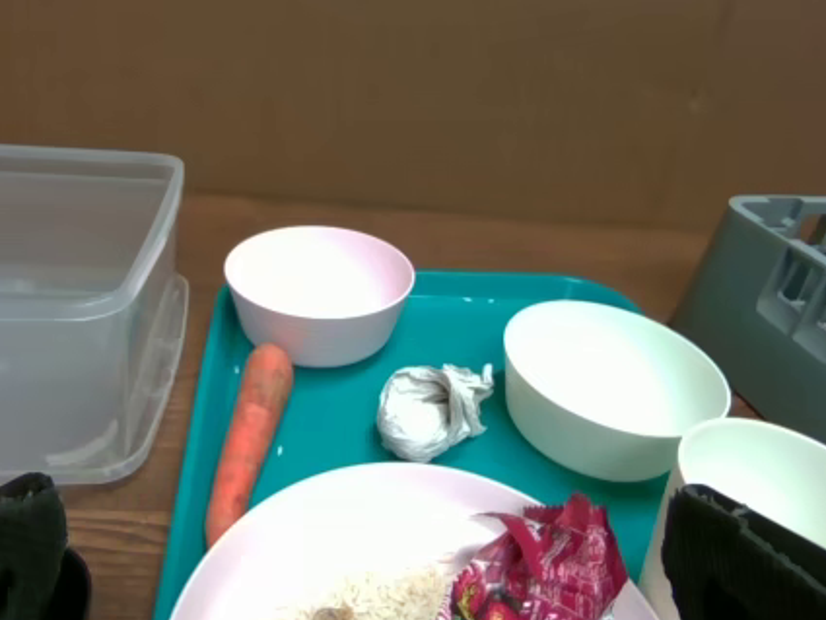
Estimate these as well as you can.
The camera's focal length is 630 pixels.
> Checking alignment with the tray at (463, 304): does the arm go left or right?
Right
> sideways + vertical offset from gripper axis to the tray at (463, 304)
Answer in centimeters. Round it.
Right 7 cm / down 14 cm
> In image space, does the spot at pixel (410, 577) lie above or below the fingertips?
Below
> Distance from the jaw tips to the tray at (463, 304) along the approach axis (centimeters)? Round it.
34 cm
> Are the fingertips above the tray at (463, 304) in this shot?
No
